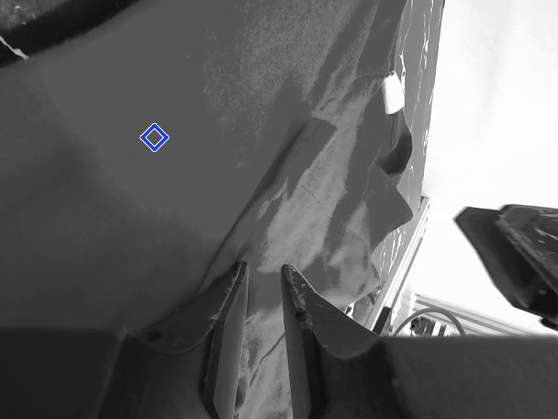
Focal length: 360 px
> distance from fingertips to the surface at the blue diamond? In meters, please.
0.075 m.
